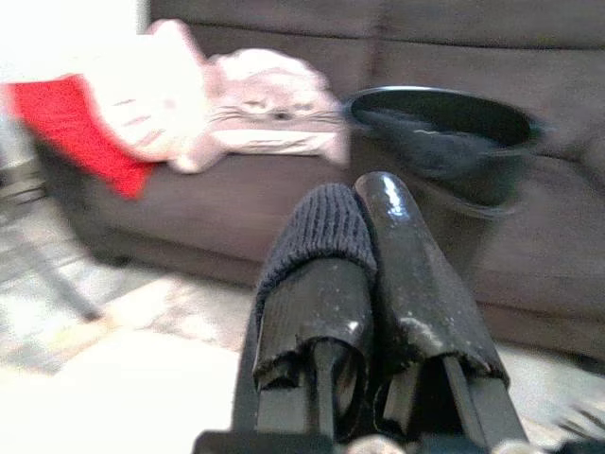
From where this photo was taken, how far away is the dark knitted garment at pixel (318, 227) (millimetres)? The dark knitted garment at pixel (318, 227) appears at a camera distance of 65 millimeters.
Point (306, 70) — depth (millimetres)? Measured from the camera, point (306, 70) is 1090 millimeters away.
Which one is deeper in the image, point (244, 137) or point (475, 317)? Of point (475, 317) and point (244, 137), the camera is farther from point (244, 137).
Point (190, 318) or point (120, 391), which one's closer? Measured from the camera, the closer of point (120, 391) and point (190, 318) is point (120, 391).
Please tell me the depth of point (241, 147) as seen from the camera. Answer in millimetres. The z-distance from the camera to point (241, 147) is 1018 millimeters.
